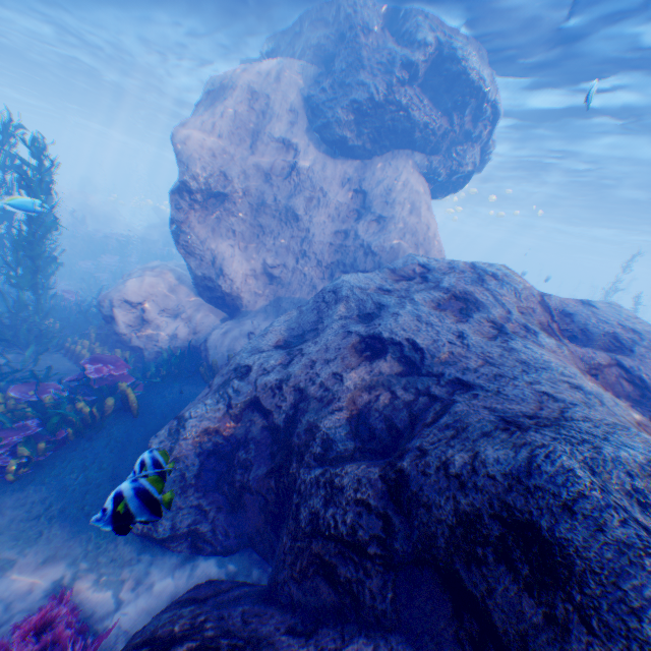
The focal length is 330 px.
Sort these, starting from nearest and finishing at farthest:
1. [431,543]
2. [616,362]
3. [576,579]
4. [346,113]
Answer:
1. [576,579]
2. [431,543]
3. [616,362]
4. [346,113]

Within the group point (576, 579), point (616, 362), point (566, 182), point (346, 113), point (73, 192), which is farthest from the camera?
point (73, 192)

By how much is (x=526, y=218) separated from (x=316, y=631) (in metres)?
45.9

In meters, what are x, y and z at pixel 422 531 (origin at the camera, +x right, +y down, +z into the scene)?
(0.93, 1.97, 3.12)

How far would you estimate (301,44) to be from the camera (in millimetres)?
11742

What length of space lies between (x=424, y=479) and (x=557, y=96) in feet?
55.0

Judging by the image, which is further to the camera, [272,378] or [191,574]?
[272,378]

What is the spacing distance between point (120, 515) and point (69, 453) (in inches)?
163

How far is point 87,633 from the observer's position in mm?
3432

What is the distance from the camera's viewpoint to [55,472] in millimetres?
5242

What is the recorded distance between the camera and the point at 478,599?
103 inches

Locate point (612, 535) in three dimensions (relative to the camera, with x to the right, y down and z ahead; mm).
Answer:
(1967, 1438, 2229)

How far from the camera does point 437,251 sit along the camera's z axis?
36.3 feet

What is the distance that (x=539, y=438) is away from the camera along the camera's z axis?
288 cm

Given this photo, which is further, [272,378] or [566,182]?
[566,182]

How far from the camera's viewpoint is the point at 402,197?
419 inches

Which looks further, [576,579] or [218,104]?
[218,104]

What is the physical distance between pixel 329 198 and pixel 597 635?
35.2 feet

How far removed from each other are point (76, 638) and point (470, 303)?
684cm

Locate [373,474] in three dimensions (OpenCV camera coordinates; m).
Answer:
(0.53, 1.63, 3.57)

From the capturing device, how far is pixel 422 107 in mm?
10359

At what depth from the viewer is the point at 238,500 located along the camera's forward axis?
4.84 m

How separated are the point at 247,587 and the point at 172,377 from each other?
550cm
